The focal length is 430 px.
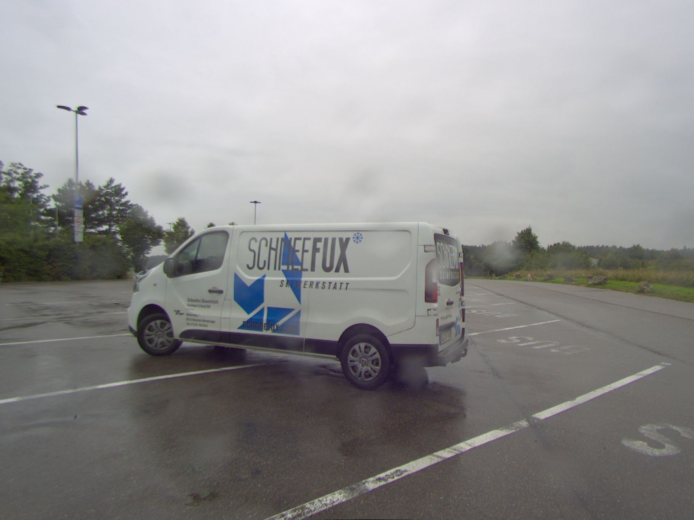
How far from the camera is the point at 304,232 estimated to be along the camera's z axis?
18.2 ft

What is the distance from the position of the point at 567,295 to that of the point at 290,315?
1568 cm

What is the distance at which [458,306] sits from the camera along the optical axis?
4.95 m

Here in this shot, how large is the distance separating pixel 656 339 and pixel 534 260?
214 feet

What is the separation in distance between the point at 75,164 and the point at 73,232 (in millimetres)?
4206

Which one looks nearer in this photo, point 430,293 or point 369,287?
point 430,293

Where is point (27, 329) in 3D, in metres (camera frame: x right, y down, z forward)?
(-6.13, 1.29, 8.62)

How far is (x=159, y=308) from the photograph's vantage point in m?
6.88

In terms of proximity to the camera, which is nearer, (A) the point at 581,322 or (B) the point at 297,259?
(B) the point at 297,259

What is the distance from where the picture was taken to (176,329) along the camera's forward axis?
6.61 metres

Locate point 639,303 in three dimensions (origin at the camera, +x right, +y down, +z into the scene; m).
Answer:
(10.30, 1.49, 14.42)

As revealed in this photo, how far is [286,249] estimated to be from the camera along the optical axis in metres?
5.63

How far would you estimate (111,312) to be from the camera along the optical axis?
11.2 m

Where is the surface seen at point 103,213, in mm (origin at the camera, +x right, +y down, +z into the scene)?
(-29330, -5356, 53520)

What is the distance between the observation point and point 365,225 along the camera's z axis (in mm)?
5184

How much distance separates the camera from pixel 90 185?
176 feet

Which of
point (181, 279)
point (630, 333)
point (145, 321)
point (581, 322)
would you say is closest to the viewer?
point (181, 279)

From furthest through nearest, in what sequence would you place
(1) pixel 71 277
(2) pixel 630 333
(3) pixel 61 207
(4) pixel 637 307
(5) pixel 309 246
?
(3) pixel 61 207 → (1) pixel 71 277 → (4) pixel 637 307 → (2) pixel 630 333 → (5) pixel 309 246

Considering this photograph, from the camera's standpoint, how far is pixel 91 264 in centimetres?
3006

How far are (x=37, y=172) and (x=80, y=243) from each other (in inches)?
1477

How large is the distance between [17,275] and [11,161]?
4079 cm

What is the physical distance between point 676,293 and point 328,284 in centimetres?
1826

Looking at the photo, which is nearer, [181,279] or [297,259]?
[297,259]
